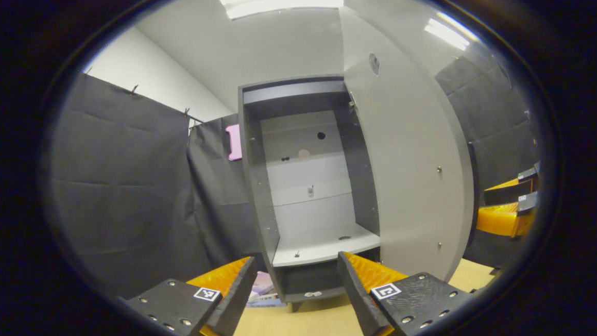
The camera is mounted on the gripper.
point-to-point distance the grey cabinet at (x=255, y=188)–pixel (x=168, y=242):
31.2 inches
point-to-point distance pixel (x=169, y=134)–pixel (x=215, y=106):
70.6 inches
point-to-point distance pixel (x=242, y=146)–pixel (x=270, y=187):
13.0 inches
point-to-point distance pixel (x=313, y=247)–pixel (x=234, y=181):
30.9 inches
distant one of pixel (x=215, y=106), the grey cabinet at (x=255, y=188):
pixel (x=215, y=106)
